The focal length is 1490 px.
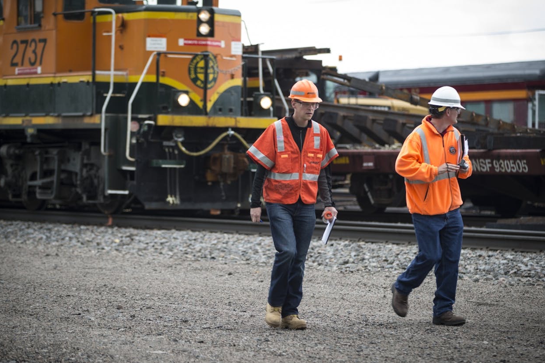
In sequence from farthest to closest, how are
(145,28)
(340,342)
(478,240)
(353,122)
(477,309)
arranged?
(353,122) → (145,28) → (478,240) → (477,309) → (340,342)

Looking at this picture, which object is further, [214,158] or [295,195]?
[214,158]

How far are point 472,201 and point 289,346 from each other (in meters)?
18.5

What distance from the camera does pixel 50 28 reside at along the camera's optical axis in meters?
22.3

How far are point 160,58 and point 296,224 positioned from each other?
1140cm

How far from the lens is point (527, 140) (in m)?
21.4

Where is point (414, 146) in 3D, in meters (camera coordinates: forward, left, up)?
(10.58, -1.01, 0.25)

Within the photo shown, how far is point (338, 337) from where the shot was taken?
990cm

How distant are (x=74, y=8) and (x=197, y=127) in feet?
8.62

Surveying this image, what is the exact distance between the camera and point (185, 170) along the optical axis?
2187cm

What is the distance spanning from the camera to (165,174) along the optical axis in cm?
2151

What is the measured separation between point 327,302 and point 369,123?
54.3 feet

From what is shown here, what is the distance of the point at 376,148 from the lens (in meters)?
27.8

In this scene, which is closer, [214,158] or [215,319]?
[215,319]

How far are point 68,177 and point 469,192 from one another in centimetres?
697

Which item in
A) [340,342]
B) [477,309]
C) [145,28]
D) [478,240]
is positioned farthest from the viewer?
[145,28]

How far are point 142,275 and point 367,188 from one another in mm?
12647

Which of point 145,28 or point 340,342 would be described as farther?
point 145,28

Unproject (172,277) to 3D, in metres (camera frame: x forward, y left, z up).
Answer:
(14.75, 0.98, -0.95)

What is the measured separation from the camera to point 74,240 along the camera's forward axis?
19797 mm

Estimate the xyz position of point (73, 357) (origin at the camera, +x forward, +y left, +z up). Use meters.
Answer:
(8.75, 1.17, -1.03)

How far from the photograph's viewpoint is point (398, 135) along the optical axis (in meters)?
28.3

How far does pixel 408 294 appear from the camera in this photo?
10.9 metres
